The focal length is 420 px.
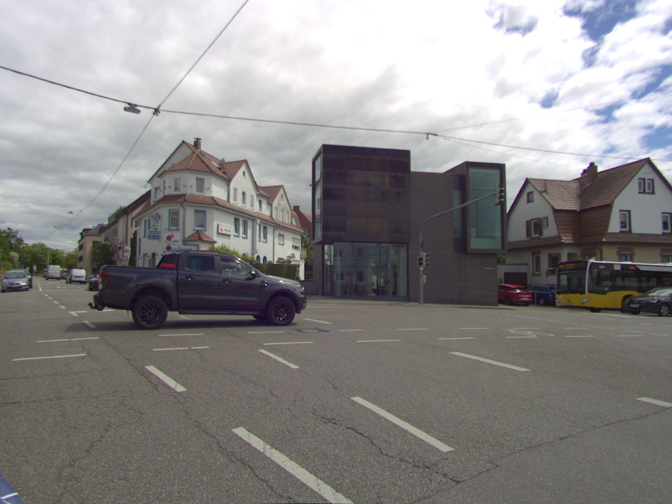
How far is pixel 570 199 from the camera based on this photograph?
35.6 meters

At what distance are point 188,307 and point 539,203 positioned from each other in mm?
33735

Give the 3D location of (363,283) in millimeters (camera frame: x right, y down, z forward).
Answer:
(3748, 4324, 59510)

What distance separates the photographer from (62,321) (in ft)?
34.5

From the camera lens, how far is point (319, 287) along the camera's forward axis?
30667 millimetres

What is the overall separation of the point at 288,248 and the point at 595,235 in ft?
107

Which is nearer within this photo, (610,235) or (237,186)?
(610,235)

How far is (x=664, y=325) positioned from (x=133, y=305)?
62.1ft

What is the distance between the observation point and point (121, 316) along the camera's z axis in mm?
8964

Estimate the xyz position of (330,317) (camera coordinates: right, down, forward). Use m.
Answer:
(-0.21, 2.11, 13.91)

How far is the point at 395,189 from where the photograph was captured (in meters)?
28.1

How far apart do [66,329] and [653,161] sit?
3912 centimetres

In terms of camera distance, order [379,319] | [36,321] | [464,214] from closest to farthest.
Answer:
[36,321], [379,319], [464,214]

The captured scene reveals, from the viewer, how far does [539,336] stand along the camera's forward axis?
11.1m

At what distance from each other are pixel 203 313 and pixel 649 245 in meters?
34.2

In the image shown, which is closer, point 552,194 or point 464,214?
point 464,214

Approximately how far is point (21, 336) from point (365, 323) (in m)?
8.34

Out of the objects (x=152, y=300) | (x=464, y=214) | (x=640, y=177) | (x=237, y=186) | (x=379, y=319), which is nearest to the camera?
(x=152, y=300)

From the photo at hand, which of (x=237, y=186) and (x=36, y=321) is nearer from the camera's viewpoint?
(x=36, y=321)

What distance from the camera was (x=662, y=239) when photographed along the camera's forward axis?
32660mm

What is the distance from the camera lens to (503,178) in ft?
99.5

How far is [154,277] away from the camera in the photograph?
9.23 meters

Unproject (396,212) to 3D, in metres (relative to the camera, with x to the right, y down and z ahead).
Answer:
(3.97, -2.57, 28.21)
